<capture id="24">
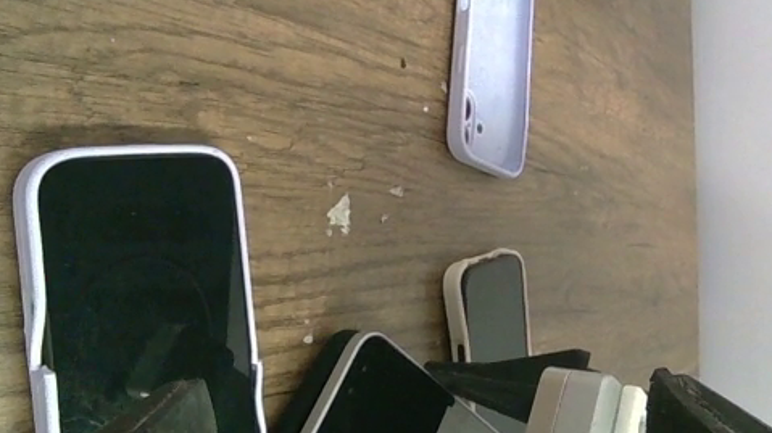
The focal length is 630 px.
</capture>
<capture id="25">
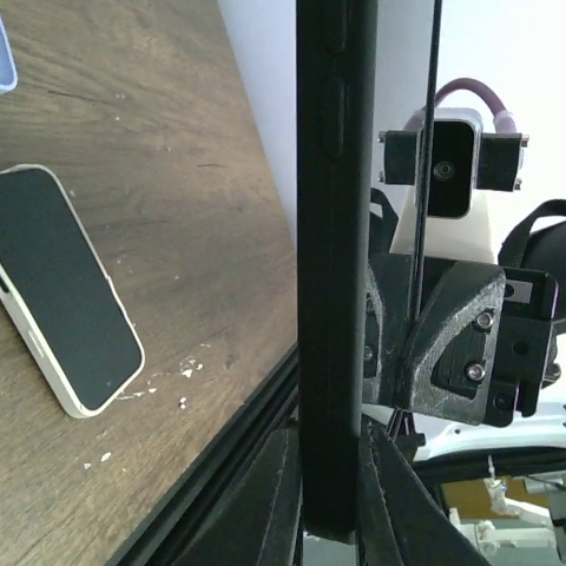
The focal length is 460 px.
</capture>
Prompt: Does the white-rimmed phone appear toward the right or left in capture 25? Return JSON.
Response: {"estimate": "left"}

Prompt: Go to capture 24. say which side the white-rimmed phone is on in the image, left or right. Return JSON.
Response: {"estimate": "left"}

